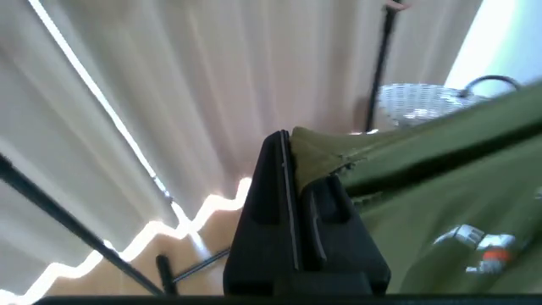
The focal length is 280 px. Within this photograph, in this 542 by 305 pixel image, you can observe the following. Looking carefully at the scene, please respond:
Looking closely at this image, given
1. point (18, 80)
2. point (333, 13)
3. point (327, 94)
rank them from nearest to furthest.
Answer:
point (18, 80) → point (333, 13) → point (327, 94)

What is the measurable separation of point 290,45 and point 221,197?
0.677 m

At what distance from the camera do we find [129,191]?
3.174 feet

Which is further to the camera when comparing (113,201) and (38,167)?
(113,201)

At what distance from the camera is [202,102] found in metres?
0.834

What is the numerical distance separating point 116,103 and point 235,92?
335 millimetres

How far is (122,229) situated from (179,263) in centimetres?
25.5

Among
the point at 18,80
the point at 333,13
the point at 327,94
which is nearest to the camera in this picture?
the point at 18,80

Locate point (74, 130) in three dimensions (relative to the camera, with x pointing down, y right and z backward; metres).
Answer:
(-0.062, -0.529, -0.747)

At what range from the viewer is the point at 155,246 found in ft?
3.667

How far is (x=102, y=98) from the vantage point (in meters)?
0.688

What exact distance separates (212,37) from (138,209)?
0.713 metres

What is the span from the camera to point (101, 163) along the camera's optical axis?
854 mm

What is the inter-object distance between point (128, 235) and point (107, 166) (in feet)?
1.190

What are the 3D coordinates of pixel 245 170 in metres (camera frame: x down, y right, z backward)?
(0.071, -0.099, -1.159)

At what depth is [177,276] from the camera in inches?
40.46

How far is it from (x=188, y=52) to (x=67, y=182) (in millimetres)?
525

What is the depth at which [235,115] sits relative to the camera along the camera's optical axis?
935 mm

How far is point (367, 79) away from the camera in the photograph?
3.540 feet

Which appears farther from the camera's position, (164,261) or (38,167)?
(164,261)

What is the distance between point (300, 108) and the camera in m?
1.028

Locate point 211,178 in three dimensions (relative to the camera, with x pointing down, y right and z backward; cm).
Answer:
(9.6, -22.4, -108.0)
